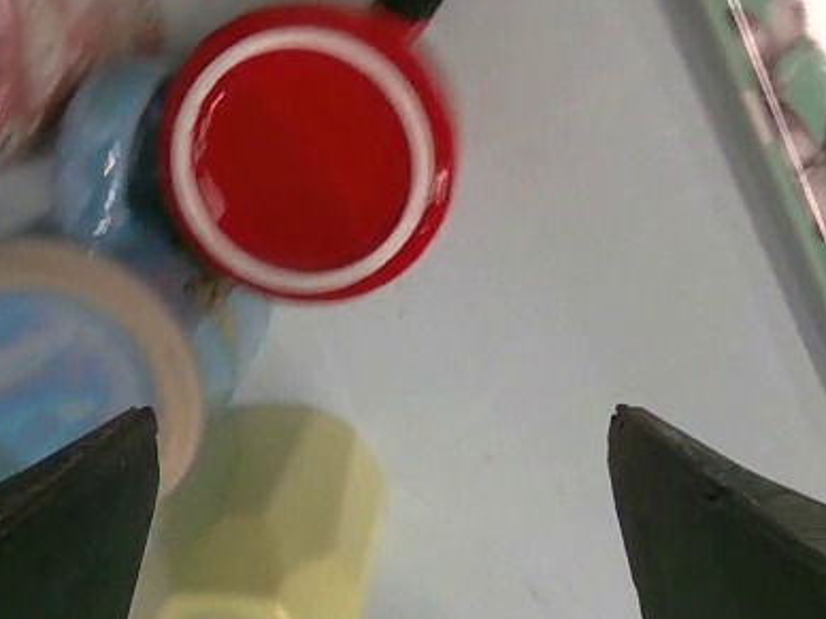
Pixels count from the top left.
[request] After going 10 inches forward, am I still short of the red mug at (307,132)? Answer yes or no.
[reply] no
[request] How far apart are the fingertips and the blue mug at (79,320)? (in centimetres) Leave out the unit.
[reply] 10.0
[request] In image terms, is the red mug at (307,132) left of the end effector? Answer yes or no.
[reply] yes
